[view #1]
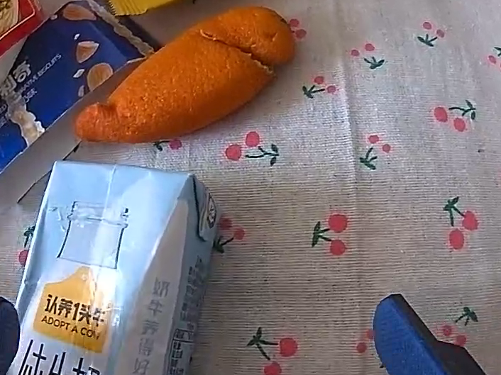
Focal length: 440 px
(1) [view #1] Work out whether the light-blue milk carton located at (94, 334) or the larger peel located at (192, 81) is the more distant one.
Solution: larger peel
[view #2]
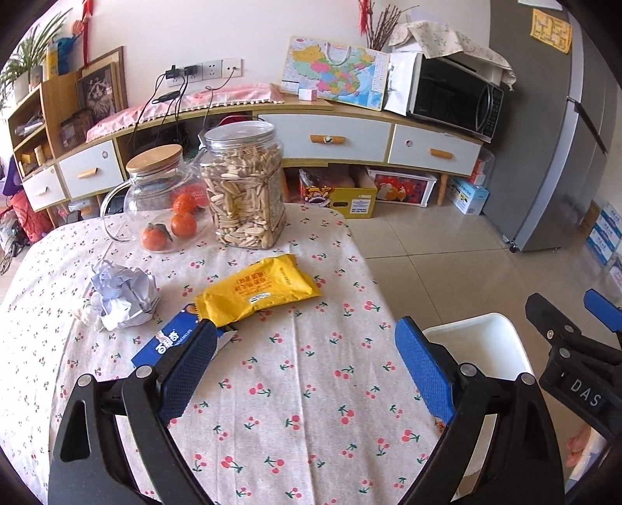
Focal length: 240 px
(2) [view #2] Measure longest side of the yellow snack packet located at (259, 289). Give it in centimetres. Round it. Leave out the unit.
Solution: 12
